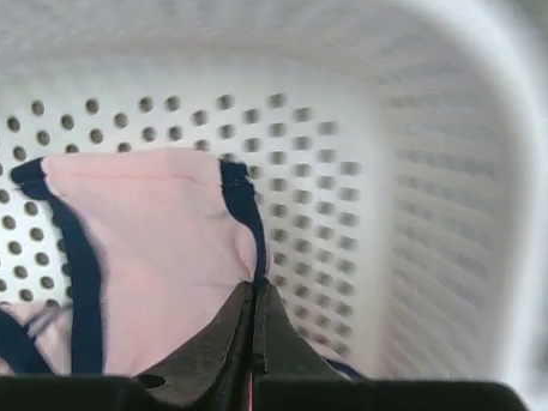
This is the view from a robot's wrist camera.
please estimate depth for the basket wall located at 457,167 -> 16.2 cm
If you stretched a string from the underwear located at 161,249 straight to the basket wall located at 457,167, how long would it be? -> 12.2 cm
Find the distance between the surface at 163,388 and the surface at 30,333. -> 17.0 cm
Say the depth of the underwear located at 161,249. -> 20.1 cm
What depth would a depth sensor at the camera report for the surface at 149,223? -> 19.8 cm
depth of the surface at 445,316 -> 18.3 cm
Depth of the surface at 97,306 from the viewer? -> 20.9 cm
What's the distance to the surface at 403,174 from the camera position? -> 20.6 cm
